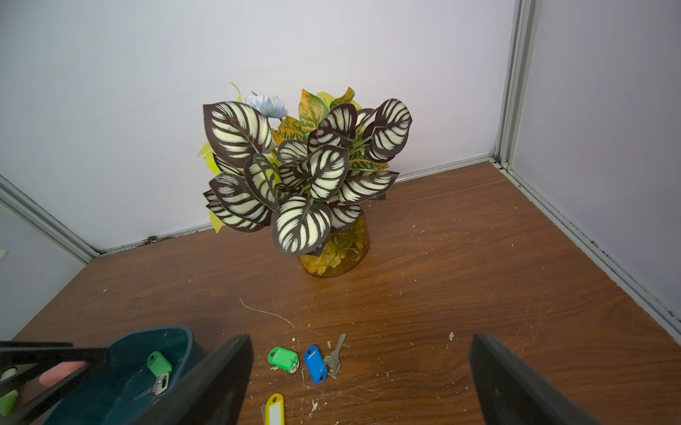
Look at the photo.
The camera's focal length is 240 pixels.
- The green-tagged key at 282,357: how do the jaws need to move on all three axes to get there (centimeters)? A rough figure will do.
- About 10cm to the left, 24cm down and 16cm forward.
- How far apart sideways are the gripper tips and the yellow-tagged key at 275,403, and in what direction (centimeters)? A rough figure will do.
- 10cm to the left to line up with the yellow-tagged key at 275,403.
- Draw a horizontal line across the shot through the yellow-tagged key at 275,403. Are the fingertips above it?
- Yes.
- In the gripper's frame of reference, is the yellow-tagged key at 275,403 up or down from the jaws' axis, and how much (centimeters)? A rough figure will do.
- The TCP, moving up or down in the gripper's own frame to center on the yellow-tagged key at 275,403, needs to go 25cm down.
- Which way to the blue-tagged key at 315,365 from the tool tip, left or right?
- Easy: left.
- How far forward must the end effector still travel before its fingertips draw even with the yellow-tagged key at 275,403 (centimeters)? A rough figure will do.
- 11cm forward.
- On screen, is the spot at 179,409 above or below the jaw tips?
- In the camera image, the spot at 179,409 is below the jaw tips.
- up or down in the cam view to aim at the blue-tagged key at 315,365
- Nudge it down.
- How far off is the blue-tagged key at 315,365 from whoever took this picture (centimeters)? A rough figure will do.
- Around 32cm.
